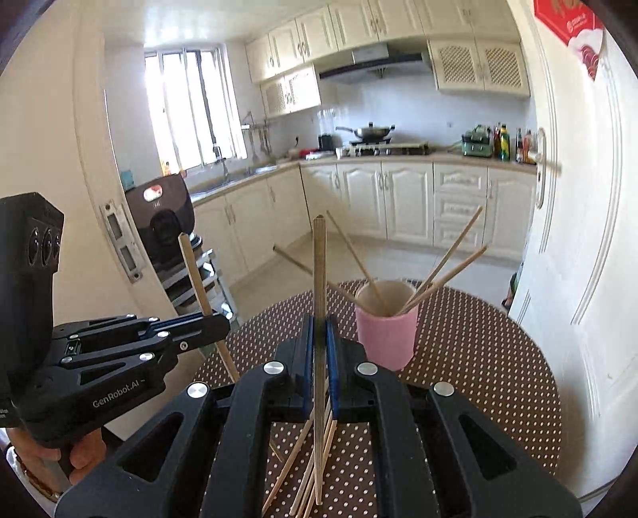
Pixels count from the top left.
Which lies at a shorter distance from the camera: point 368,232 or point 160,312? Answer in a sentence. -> Between point 368,232 and point 160,312, the one closer to the camera is point 160,312.
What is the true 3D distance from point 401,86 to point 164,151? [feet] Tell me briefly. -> Straight-line distance, point 401,86 to point 164,151: 7.0 ft.
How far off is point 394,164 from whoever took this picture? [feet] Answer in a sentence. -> The camera's distance to point 394,164 comes out to 5.4 ft.
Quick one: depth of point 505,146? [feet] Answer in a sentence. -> The camera is separated from point 505,146 by 4.0 ft.
